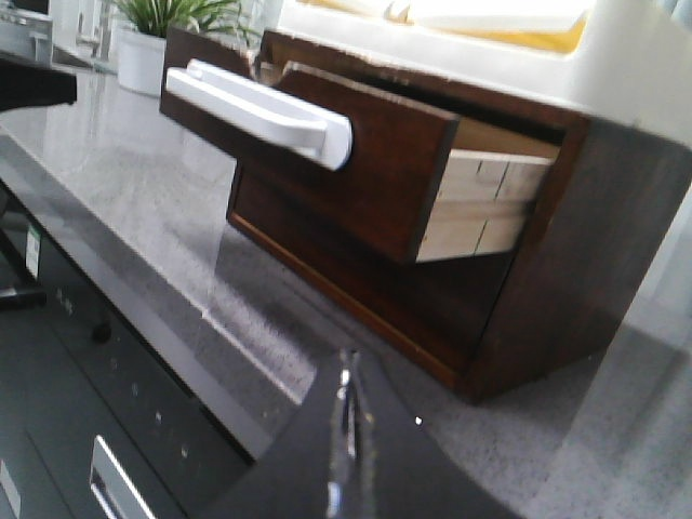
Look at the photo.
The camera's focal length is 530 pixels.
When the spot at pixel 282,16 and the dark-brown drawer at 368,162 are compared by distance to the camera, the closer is the dark-brown drawer at 368,162.
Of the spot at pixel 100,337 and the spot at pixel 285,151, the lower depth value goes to the spot at pixel 285,151.
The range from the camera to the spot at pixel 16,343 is seventy-nine centimetres.
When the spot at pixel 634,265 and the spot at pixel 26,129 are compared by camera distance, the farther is the spot at pixel 26,129.
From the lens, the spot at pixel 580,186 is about thirty-four centimetres away.
